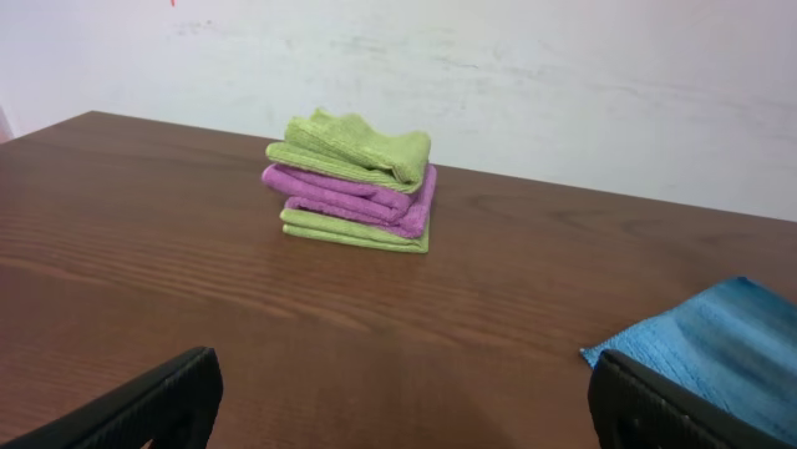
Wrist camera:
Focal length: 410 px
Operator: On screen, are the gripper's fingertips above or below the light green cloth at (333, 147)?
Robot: In the image, the gripper's fingertips are below the light green cloth at (333, 147).
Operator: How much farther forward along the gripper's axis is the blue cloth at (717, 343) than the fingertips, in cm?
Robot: 20.5 centimetres in the pointing direction.
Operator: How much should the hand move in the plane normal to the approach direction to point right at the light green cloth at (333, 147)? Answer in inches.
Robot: Shift 2.6 inches left and 1.3 inches down.
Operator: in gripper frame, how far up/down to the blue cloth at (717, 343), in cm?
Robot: Go 18.0 centimetres down.
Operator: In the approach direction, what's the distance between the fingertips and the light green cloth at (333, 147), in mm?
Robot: Looks like 311 millimetres.
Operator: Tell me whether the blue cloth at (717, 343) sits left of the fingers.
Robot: no
